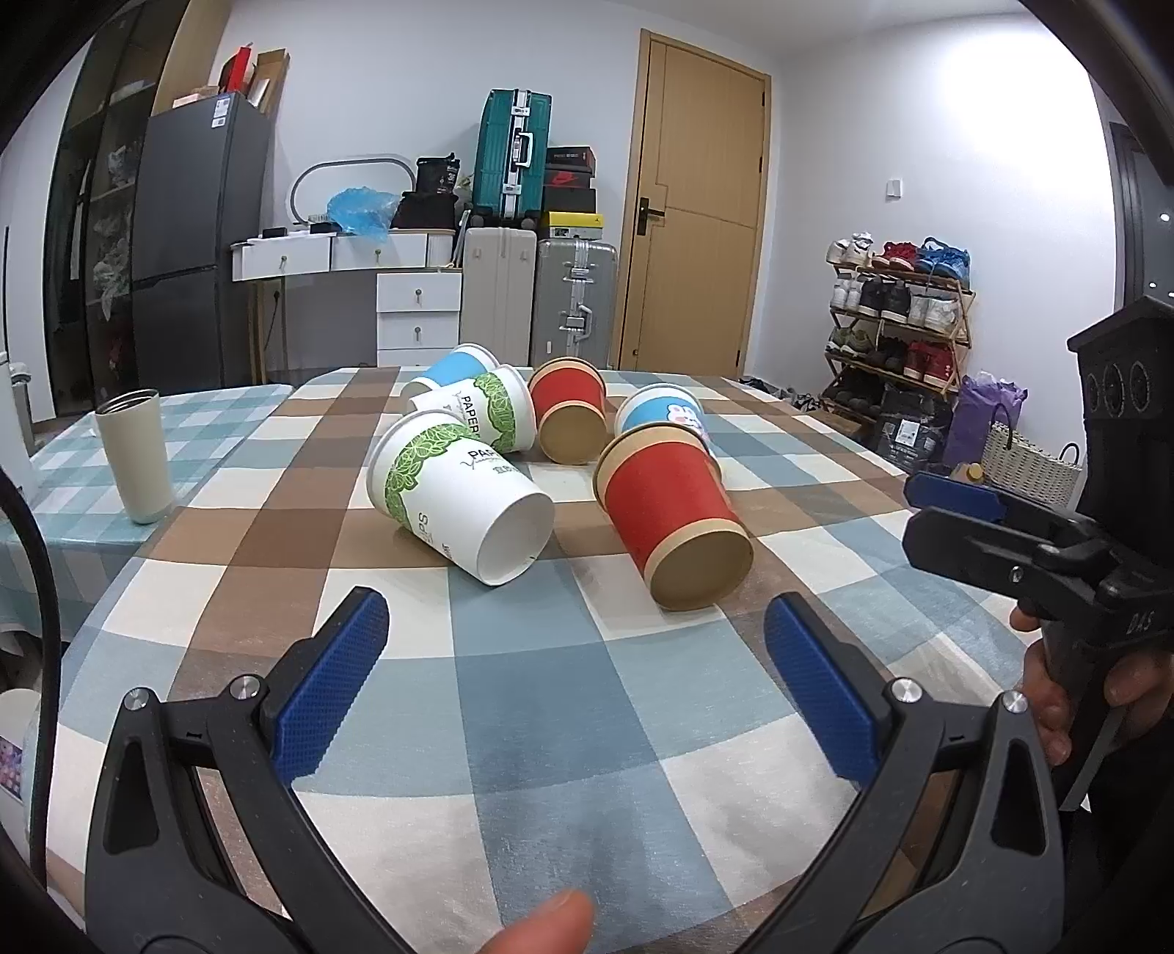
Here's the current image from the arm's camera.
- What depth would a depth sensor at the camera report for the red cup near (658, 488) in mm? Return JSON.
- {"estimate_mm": 253}
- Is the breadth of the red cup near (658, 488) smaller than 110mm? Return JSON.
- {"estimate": true}
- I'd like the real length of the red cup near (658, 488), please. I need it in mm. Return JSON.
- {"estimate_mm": 118}
